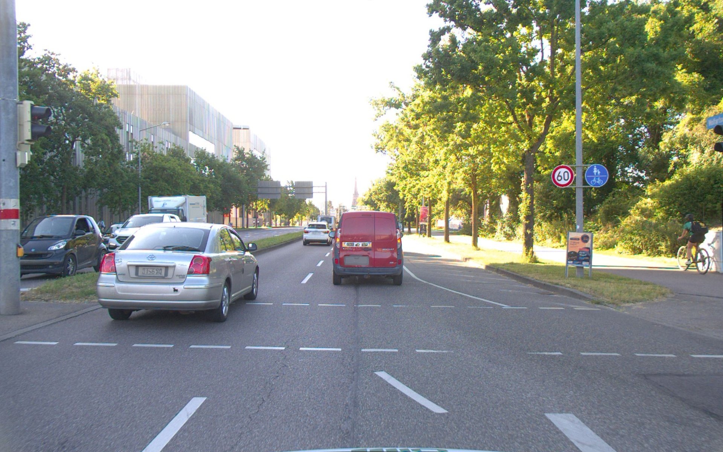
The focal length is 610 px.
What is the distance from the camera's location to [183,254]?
820 centimetres

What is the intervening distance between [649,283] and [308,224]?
83.8 feet

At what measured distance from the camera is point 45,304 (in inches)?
419

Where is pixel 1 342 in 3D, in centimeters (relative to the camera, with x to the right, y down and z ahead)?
(-451, 141, 749)

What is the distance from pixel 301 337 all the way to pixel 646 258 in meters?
18.2

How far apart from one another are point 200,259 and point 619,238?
71.5 feet

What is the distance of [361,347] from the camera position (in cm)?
781

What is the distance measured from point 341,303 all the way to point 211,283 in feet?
13.2

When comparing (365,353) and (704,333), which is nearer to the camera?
(365,353)

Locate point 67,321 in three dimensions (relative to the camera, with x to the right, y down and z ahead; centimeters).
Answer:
(-449, 141, 911)

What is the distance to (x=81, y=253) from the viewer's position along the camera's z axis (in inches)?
627

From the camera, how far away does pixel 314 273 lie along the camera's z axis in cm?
1853

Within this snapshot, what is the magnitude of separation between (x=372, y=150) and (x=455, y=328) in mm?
44156

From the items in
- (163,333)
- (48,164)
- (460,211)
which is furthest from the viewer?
(460,211)

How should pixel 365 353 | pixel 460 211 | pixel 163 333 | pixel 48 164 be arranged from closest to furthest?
1. pixel 365 353
2. pixel 163 333
3. pixel 48 164
4. pixel 460 211

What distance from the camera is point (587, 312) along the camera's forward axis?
11.1 m

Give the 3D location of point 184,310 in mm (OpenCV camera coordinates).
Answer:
(-2364, 1083, 7867)

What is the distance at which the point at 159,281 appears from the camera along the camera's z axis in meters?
7.86

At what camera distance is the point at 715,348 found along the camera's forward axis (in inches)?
321

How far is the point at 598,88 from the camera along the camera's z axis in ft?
71.2

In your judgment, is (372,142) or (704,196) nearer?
(704,196)

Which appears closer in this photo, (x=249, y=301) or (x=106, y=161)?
(x=249, y=301)

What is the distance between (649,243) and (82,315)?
21.3 m
